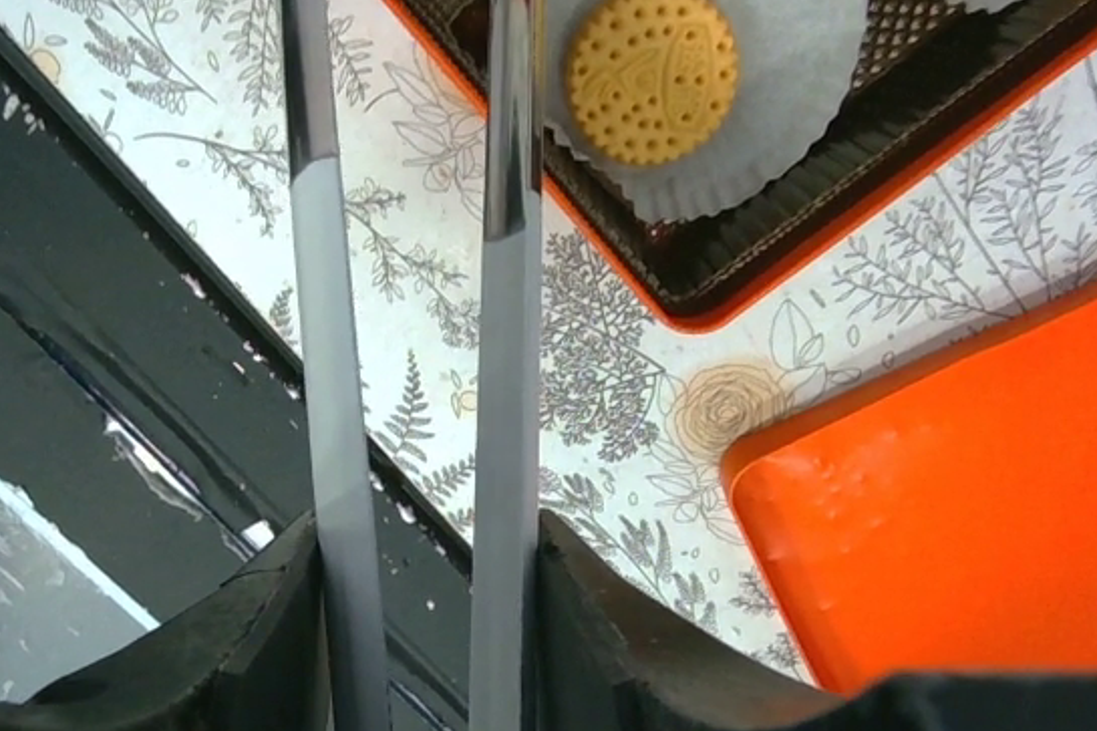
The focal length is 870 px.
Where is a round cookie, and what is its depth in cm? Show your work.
Pixel: (655, 61)
Edges: (566, 73), (737, 73)
Span in the image = 737 - 566 = 171 px
Actual span ≈ 4.7 cm
Distance from the camera = focal length · actual span / span in the image = 870 · 4.7 / 171 = 23.9 cm
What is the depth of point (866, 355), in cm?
29.0
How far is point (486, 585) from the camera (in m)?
0.123
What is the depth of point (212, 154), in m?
0.278
